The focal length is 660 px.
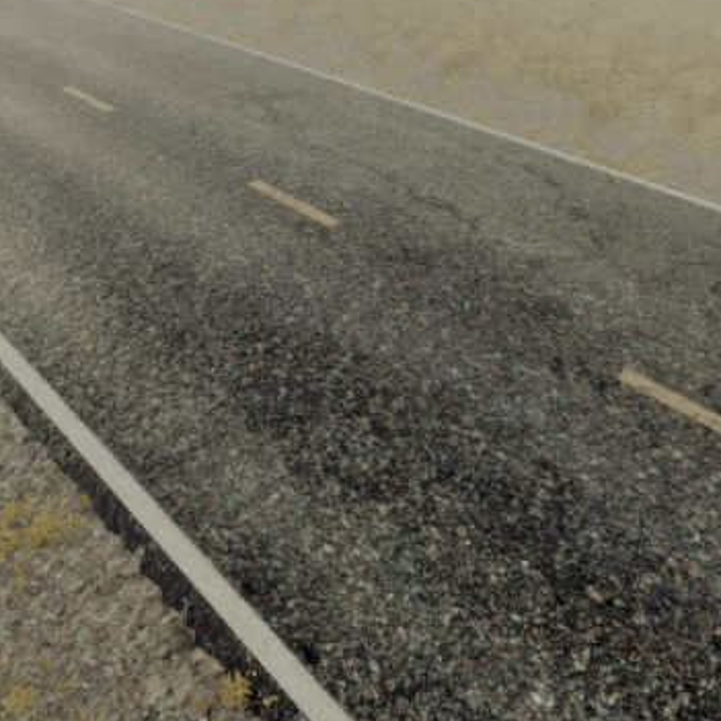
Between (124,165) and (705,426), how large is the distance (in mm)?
8717

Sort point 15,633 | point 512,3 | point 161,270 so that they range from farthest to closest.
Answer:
point 512,3 → point 161,270 → point 15,633

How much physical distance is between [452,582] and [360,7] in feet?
49.2

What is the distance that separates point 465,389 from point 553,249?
2.47 meters

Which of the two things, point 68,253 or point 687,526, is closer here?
point 687,526

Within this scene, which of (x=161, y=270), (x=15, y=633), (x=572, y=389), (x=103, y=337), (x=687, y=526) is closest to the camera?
(x=687, y=526)

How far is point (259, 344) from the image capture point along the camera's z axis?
694 centimetres

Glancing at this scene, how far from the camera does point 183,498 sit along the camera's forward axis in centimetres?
583

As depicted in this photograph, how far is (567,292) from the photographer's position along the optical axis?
22.6 ft

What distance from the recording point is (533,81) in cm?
1194

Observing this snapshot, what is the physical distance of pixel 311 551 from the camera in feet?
17.3

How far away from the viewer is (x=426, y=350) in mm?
6538

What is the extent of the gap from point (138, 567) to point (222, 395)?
1599mm

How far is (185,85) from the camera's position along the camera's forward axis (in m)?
12.4

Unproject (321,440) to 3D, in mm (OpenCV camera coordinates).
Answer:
(-298, 649, 5974)

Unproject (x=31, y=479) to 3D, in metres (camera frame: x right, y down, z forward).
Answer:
(-2.77, 0.95, 6.38)

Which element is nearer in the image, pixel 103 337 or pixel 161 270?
pixel 103 337

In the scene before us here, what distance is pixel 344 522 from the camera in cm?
540

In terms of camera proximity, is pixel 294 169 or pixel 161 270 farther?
pixel 294 169

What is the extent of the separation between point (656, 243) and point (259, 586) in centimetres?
566

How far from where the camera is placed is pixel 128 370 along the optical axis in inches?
274

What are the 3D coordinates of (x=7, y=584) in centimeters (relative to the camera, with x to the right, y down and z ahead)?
(-259, 161, 572)

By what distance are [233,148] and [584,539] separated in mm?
7878
